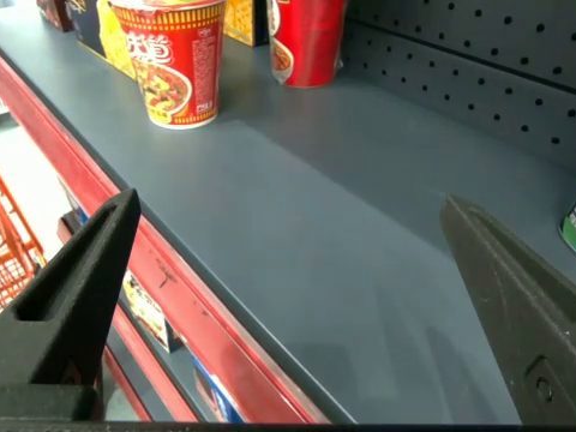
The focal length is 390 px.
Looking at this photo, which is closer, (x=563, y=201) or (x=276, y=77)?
(x=563, y=201)

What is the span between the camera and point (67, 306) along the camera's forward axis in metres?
0.07

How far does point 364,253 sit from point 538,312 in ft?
0.54

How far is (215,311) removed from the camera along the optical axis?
0.23m

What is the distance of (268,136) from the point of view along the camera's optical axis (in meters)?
0.32

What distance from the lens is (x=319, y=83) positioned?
39.0 cm

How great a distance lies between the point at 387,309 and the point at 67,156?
29.3 cm

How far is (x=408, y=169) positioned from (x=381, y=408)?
0.17 metres

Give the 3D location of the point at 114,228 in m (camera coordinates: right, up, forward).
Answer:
(-0.045, -0.003, 0.098)

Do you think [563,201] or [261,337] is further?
[563,201]

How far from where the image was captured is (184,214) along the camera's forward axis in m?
0.26

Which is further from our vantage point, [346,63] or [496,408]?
[346,63]

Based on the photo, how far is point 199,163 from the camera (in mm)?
293

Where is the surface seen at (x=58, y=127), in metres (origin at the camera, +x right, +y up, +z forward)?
(-0.203, 0.078, 0.335)

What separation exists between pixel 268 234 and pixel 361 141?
124 millimetres

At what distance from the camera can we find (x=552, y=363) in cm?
7.8

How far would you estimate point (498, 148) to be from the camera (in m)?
0.33
